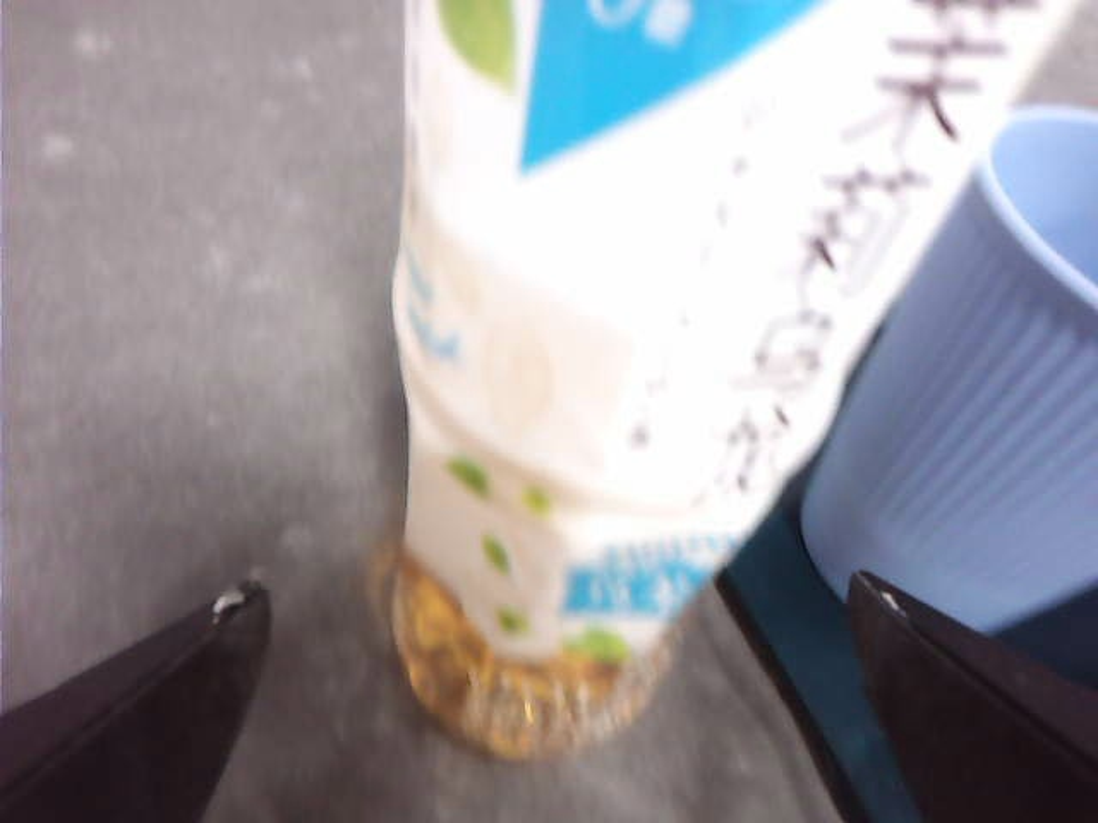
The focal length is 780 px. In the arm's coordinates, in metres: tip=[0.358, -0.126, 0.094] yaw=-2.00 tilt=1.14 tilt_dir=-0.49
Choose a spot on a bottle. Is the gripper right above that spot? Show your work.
Bottle: pixel (584, 360)
Where the gripper would land: (563, 619)
Gap right in the picture: about -0.005 m (measured in the arm's xy plane; from this camera angle, the point appears right of the landing spot)
Gap up in the picture: about -0.006 m (measured in the arm's xy plane; from this camera angle, the point appears above the landing spot)
Picture right, in the arm's axes = (cos(yaw), sin(yaw)) = (cos(-2.00), sin(-2.00)) = (-0.416, -0.909)
Picture up, in the arm's axes = (-sin(yaw), cos(yaw)) = (0.909, -0.416)
Move = gap right * picture right + gap up * picture up = -0.005 * (-0.416, -0.909) + (-0.006) * (0.909, -0.416) = (-0.003, 0.007) m
Target = tip + move = (0.358, -0.126) + (-0.003, 0.007) = (0.355, -0.119) m
Distance to move = sqrt((-0.003)^2 + 0.007^2) = 0.008 m
Lined up (within 0.02 m)? 0.008 < 0.02, so yes
